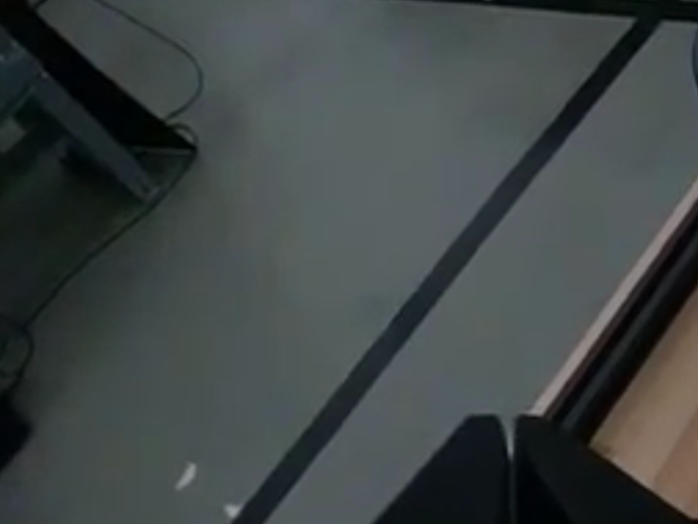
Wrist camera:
(1) which of the spot at (23, 92) and the spot at (144, 404) does the camera see from farther away
a) the spot at (23, 92)
b) the spot at (144, 404)
Solution: a
(2) What is the depth value of the spot at (92, 197)?
a) 2.92 m
b) 5.14 m
Solution: a
(3) Quick one: depth of the spot at (613, 313)?
a) 0.21 m
b) 0.10 m
c) 0.04 m
d) 0.46 m
Solution: d
(4) Say the depth of the spot at (128, 263).
a) 0.61 m
b) 1.60 m
c) 2.58 m
d) 0.99 m
Solution: c
(5) From the viewpoint of this shot, is the spot at (56, 164) under 1.9 m away?
a) Yes
b) No
Solution: b
